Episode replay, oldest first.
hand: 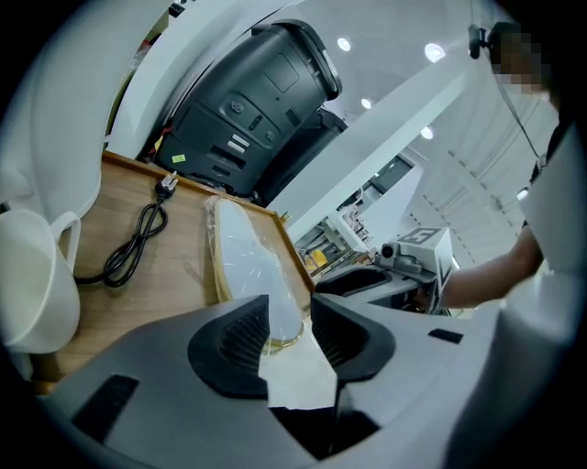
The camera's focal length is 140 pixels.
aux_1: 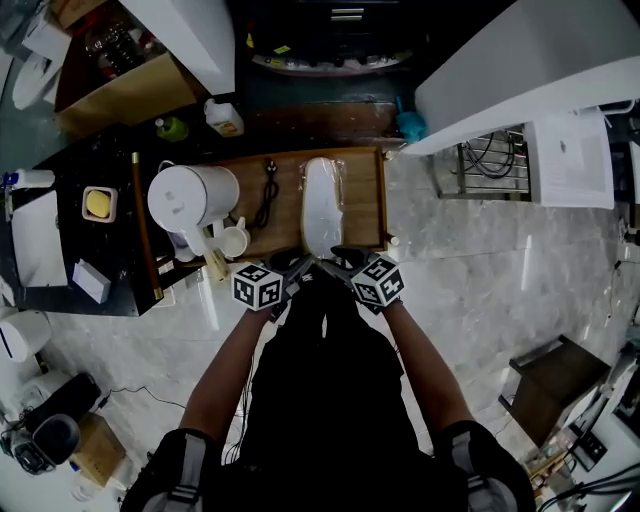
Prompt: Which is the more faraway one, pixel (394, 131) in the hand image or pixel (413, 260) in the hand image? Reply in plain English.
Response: The more distant is pixel (394, 131) in the hand image.

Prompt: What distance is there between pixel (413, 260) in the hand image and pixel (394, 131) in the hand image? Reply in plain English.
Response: Close to 0.743 m.

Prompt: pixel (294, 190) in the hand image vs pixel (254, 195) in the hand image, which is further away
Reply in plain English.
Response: My answer is pixel (254, 195) in the hand image.

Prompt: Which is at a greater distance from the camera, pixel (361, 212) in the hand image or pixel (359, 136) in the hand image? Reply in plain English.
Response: Pixel (361, 212) in the hand image.

